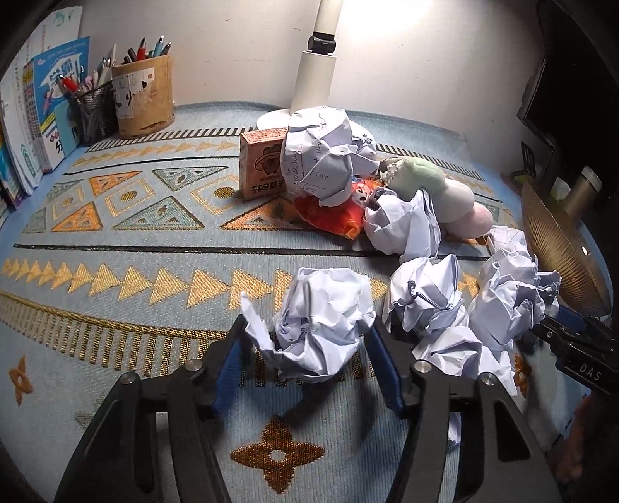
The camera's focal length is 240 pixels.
[request] Check whether the spot at pixel (414, 110) lies at a greater depth than the spot at pixel (203, 195). Return a boolean.
[reply] True
[request] By what amount is the spot at pixel (153, 251) deeper than the spot at pixel (389, 377)?
[reply] Approx. 71 millimetres
[request] From this vantage point, how far off is the spot at pixel (470, 190)?
[reply] Approx. 159 millimetres
[request] Is it the spot at pixel (399, 223) or the spot at pixel (365, 294) that's farther from the camera?
[reply] The spot at pixel (399, 223)
[request] what is distance between the spot at pixel (470, 190) and the spot at pixel (414, 110)
[reply] Approx. 292 millimetres
